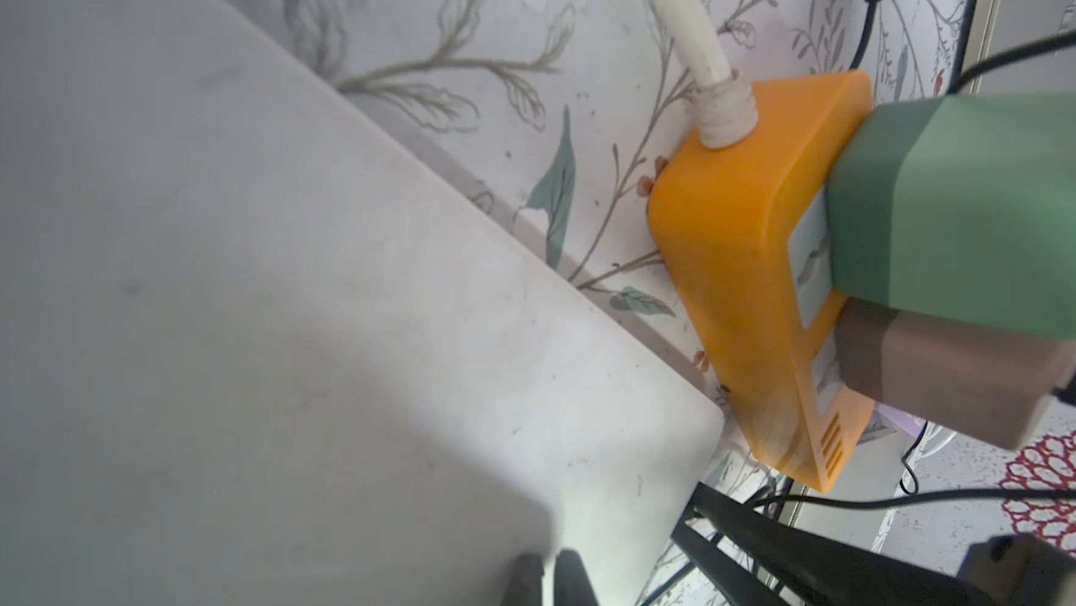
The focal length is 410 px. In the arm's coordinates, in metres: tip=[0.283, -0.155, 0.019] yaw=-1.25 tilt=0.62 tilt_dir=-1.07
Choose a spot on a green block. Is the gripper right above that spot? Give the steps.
Green block: at (1014, 200)
Going straight down, the gripper lands at: (544, 556)
Gap right in the picture ≈ 0.066 m
Gap up in the picture ≈ 0.077 m
Picture right, in the arm's axes = (cos(yaw), sin(yaw)) = (cos(-1.25), sin(-1.25)) = (0.315, -0.949)
Picture up, in the arm's axes = (-sin(yaw), cos(yaw)) = (0.949, 0.315)
Move = gap right × picture right + gap up × picture up = 0.066 × (0.315, -0.949) + 0.077 × (0.949, 0.315) = (0.094, -0.038) m
New position = tip + move = (0.283, -0.155) + (0.094, -0.038) = (0.377, -0.193) m
Distance to move = √(0.094² + (-0.038)²) = 0.101 m
Lined up (within 0.02 m)? 0.101 ≥ 0.02, so no
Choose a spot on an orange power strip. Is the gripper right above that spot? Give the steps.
Orange power strip: at (748, 231)
Going straight down, the gripper lands at: (544, 556)
Gap right in the picture ≈ 0.042 m
Gap up in the picture ≈ 0.070 m
Picture right, in the arm's axes = (cos(yaw), sin(yaw)) = (cos(-1.25), sin(-1.25)) = (0.315, -0.949)
Picture up, in the arm's axes = (-sin(yaw), cos(yaw)) = (0.949, 0.315)
Move = gap right × picture right + gap up × picture up = 0.042 × (0.315, -0.949) + 0.070 × (0.949, 0.315) = (0.080, -0.018) m
New position = tip + move = (0.283, -0.155) + (0.080, -0.018) = (0.363, -0.173) m
Distance to move = √(0.080² + (-0.018)²) = 0.082 m
Lined up (within 0.02 m)? 0.082 ≥ 0.02, so no
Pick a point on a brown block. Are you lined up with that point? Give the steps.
Brown block: at (939, 371)
Going straight down, the gripper lands at: (544, 556)
Gap right in the picture ≈ 0.100 m
Gap up in the picture ≈ 0.035 m
Picture right, in the arm's axes = (cos(yaw), sin(yaw)) = (cos(-1.25), sin(-1.25)) = (0.315, -0.949)
Picture up, in the arm's axes = (-sin(yaw), cos(yaw)) = (0.949, 0.315)
Move = gap right × picture right + gap up × picture up = 0.100 × (0.315, -0.949) + 0.035 × (0.949, 0.315) = (0.065, -0.084) m
New position = tip + move = (0.283, -0.155) + (0.065, -0.084) = (0.348, -0.239) m
Distance to move = √(0.065² + (-0.084)²) = 0.106 m
Lined up (within 0.02 m)? 0.106 ≥ 0.02, so no
